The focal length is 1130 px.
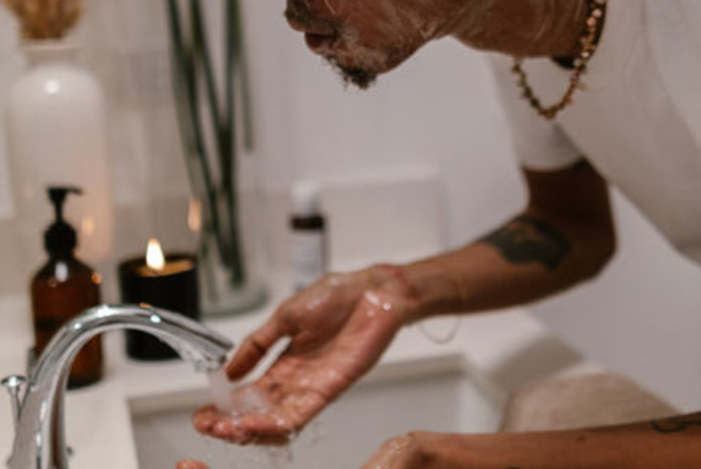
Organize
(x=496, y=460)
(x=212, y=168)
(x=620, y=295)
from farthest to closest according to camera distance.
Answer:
1. (x=620, y=295)
2. (x=212, y=168)
3. (x=496, y=460)

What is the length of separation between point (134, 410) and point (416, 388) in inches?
11.1

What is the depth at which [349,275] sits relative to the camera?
38.6 inches

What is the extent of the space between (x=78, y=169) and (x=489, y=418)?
20.3 inches

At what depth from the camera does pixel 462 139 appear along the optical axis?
1502 millimetres

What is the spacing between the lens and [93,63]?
1350 mm

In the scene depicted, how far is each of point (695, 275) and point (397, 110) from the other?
52cm

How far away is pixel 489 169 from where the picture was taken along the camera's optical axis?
4.99ft

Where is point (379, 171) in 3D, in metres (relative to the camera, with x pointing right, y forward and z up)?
(0.04, 1.48, 0.08)

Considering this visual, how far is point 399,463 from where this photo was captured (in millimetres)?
734

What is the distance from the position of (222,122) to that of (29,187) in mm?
222

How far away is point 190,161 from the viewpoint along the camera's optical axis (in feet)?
4.23

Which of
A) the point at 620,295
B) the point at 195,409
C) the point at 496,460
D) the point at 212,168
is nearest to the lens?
the point at 496,460

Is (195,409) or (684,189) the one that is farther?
(195,409)

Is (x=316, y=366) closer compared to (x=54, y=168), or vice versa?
(x=316, y=366)

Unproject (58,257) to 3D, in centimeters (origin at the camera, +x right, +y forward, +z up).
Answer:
(-28, 110, -2)

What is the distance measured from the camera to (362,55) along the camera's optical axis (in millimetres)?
769

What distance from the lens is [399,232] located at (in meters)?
1.48

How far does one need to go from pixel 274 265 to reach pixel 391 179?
187 mm

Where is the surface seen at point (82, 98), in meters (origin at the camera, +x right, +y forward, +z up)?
(-0.29, 1.23, 0.15)

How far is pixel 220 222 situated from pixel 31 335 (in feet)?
0.77

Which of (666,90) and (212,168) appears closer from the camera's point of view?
(666,90)

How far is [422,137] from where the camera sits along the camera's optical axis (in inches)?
58.6
